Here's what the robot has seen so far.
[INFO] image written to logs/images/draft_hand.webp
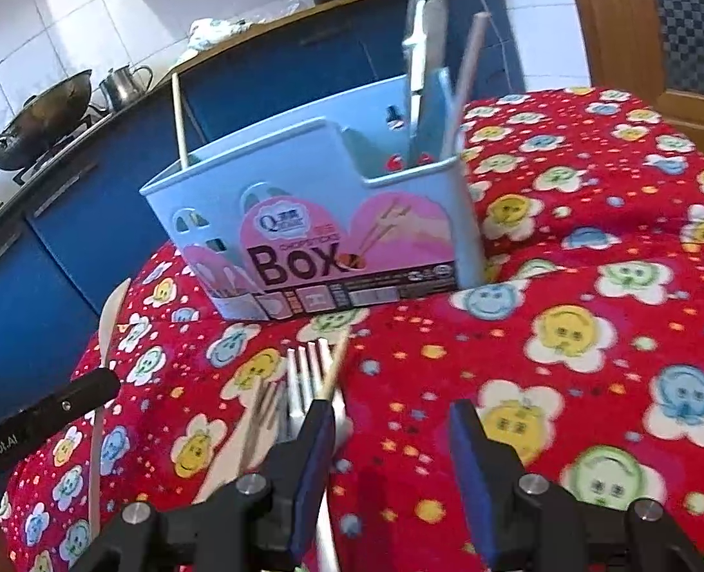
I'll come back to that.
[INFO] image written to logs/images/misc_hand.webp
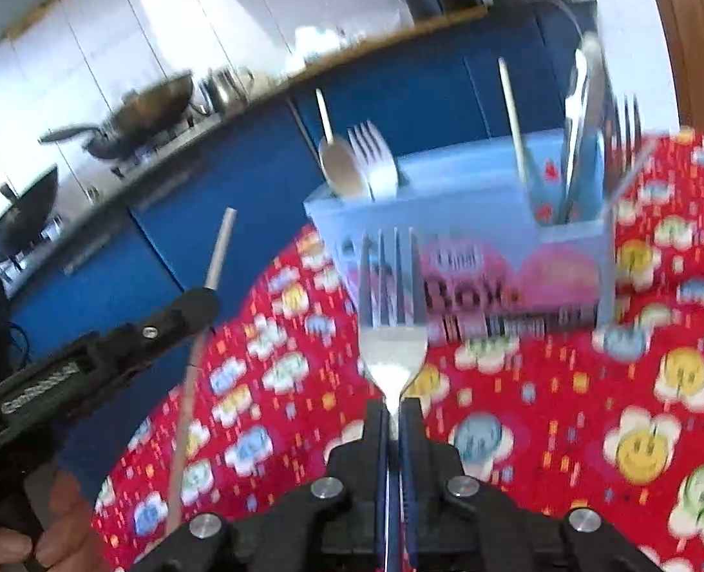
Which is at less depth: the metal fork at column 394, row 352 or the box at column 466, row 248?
The metal fork.
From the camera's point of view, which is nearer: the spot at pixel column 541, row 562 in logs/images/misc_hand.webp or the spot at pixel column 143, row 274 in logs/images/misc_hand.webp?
The spot at pixel column 541, row 562 in logs/images/misc_hand.webp.
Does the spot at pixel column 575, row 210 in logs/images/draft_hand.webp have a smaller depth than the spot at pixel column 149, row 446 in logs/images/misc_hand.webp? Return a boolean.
True
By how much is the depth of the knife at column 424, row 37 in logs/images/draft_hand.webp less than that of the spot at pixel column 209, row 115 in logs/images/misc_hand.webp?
873 mm.
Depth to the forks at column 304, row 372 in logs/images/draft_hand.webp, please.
180 mm.
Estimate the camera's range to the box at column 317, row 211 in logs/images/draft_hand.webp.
192 mm.
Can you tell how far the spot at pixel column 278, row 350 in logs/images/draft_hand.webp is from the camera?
220 mm.
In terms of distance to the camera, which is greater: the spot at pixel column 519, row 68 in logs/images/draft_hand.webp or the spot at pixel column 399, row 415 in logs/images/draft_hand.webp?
The spot at pixel column 519, row 68 in logs/images/draft_hand.webp.
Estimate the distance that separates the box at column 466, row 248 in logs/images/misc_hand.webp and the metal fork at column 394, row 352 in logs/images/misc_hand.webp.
104 mm.
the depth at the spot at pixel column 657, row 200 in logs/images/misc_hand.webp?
267 mm.
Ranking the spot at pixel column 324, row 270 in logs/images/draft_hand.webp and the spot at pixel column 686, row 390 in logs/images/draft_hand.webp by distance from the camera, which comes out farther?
The spot at pixel column 324, row 270 in logs/images/draft_hand.webp.
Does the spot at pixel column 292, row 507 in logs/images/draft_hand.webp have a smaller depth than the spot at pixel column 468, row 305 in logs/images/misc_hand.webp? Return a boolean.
True
